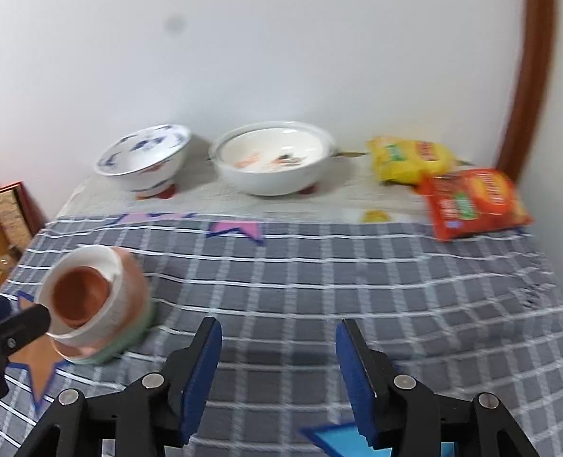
(1) Is the spot at (160, 321) nearer than 0.4 m to the camera or not? True or false?
Solution: true
(2) Is the spot at (426, 155) nearer than 0.9 m to the camera or not? True or false?
Solution: true
(3) Is the spot at (55, 274) nearer than 0.49 m to the camera or not? True or false?
Solution: true
(4) Is the spot at (69, 244) nearer than 0.2 m to the camera or not? True or false?
Solution: false
(5) Is the spot at (159, 407) nearer than 0.1 m to the camera or not? True or false?
Solution: true
(6) Is the spot at (316, 278) nearer than 0.6 m to the camera or not? True or false?
Solution: true
(7) Based on this photo, what's the distance between the spot at (160, 321) and the spot at (159, 407) (meters)?
Solution: approximately 0.260 m
(8) If I'm looking through this camera, how far away is the spot at (396, 139) (meters)?
Solution: approximately 0.493 m
